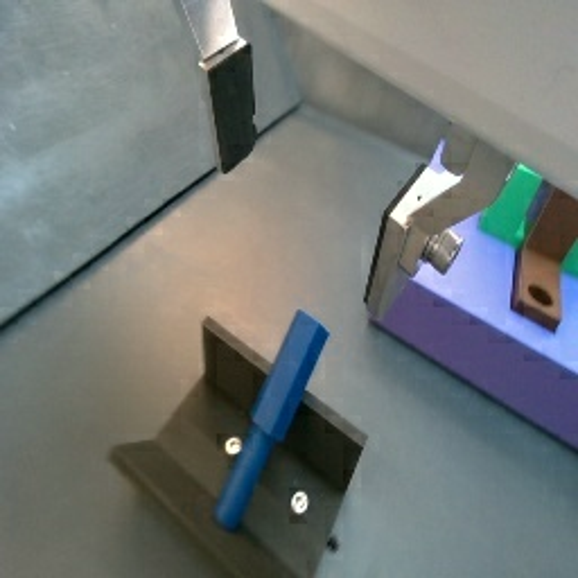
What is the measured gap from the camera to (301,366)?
198 mm

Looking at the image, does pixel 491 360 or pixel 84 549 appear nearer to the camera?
pixel 84 549

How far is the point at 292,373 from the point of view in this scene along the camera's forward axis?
0.647 ft

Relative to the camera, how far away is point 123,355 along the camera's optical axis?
274mm

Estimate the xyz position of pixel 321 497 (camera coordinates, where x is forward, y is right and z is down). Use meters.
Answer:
(0.223, 0.025, 0.100)

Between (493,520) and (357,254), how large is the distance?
215 millimetres

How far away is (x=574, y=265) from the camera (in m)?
0.307

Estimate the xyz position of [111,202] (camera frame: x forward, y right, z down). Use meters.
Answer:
(0.342, -0.167, -0.063)

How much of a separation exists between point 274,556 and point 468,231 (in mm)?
272

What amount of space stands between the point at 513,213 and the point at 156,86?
38.2 centimetres

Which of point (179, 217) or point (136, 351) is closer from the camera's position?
point (136, 351)

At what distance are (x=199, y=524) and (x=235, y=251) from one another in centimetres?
21.5

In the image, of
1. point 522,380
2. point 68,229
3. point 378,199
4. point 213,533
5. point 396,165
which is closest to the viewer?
point 213,533

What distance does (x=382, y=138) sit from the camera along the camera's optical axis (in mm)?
543

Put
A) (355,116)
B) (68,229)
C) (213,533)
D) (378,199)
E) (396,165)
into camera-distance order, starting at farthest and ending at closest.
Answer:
1. (355,116)
2. (396,165)
3. (378,199)
4. (68,229)
5. (213,533)

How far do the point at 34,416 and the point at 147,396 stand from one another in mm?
73

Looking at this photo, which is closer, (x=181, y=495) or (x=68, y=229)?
(x=181, y=495)

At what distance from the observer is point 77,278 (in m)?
0.313

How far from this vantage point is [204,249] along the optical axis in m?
0.356

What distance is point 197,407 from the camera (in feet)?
0.815

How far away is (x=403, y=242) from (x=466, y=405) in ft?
0.742

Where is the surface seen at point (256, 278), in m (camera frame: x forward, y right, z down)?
(0.341, -0.025, -0.007)

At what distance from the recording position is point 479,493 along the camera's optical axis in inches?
9.59
